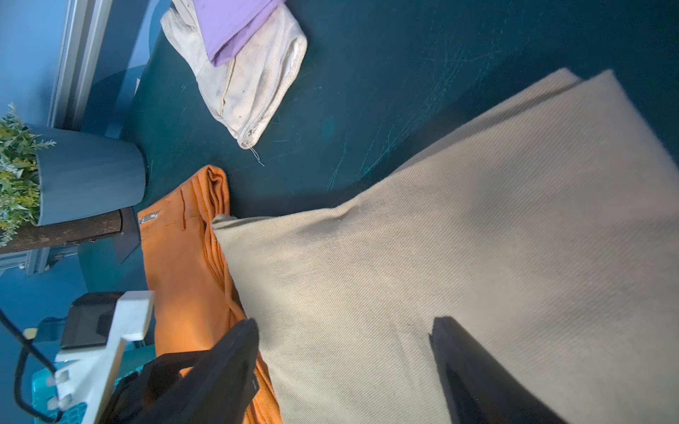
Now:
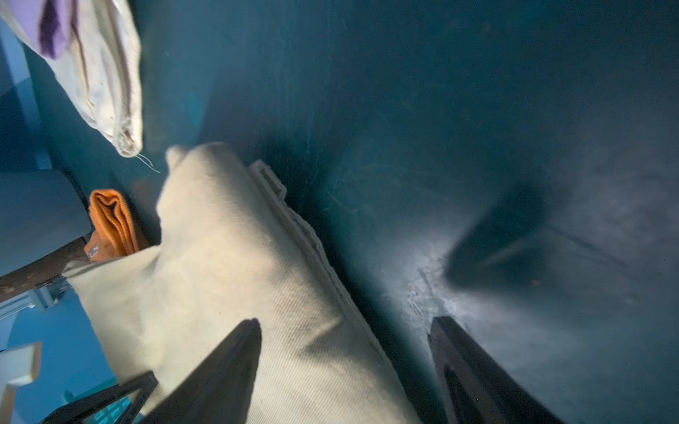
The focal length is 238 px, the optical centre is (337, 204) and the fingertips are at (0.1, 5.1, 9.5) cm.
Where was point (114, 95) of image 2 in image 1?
[258, 103]
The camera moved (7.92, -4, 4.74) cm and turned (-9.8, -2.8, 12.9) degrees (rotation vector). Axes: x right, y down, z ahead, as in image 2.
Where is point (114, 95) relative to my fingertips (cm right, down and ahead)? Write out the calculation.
Same point in image 1: (258, 103)
Lens distortion: small
Without the rotation = (258, 103) rotated by (9.8, 2.8, -12.9) degrees = (238, 75)
Parallax in x = 238 - 114 = 124 px
Pixels from centre = 238 - 337 = -99 px
Depth = (focal length * move right - pixels from centre * move ahead) / parallax = (238 * 7.92 - (-99) * 4.74) / 124 = (1884.96 - (-469.26)) / 124 = 2354.22 / 124 = 19.0 cm
Right of the camera ≈ -17.9 cm
Down from the camera ≈ -8.1 cm
From the fingertips = (right, down, depth) - fingertips = (-17.9, -8.1, 19.0) - (0.1, 5.1, 9.5) = (-18.0, -13.2, 9.5) cm
Between the fingers? no
